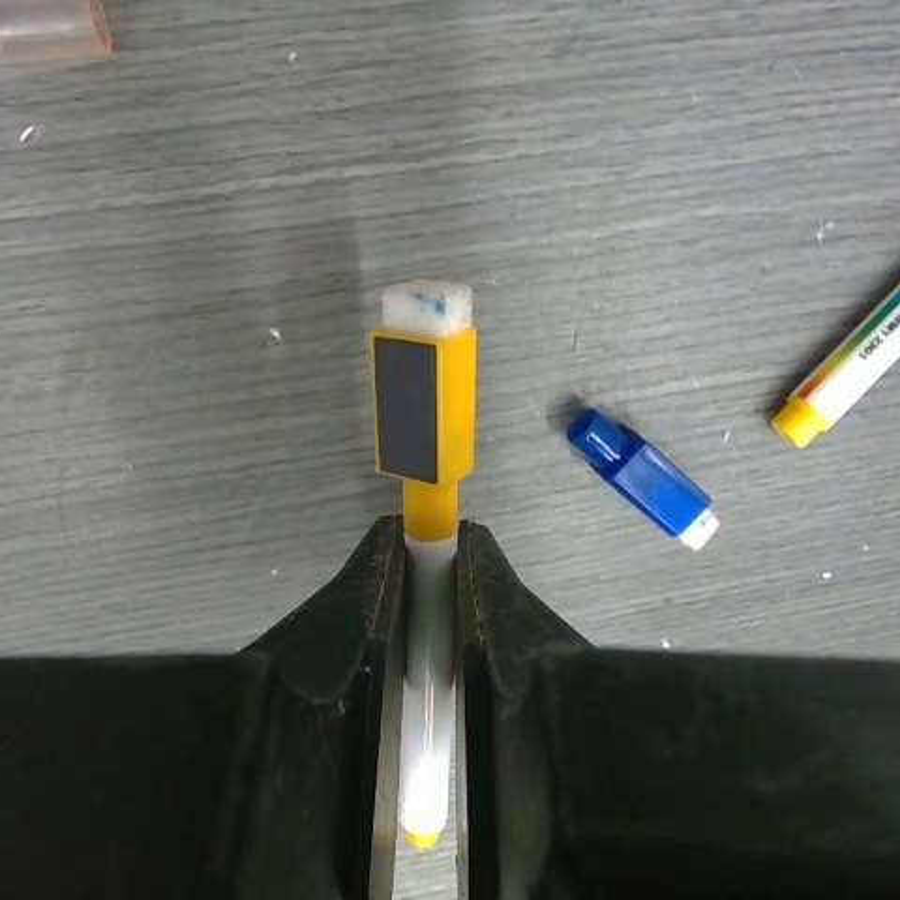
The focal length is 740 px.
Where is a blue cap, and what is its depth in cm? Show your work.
Location: (636, 469)
Edge pixels: (576, 416), (710, 534)
Size in the image = sqrt((710 - 576)^2 + (534 - 416)^2) = 179 px
Real size ≈ 4.0 cm
Distance from the camera = focal length * real size / size in the image = 740 * 4.0 / 179 = 16.5 cm
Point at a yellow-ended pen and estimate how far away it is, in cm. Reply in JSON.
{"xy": [424, 342], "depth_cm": 10.8}
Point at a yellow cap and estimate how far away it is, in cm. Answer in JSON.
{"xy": [799, 422], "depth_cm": 15.9}
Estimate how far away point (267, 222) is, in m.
0.138
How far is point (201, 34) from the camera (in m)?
0.126
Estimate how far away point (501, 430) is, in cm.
15.8
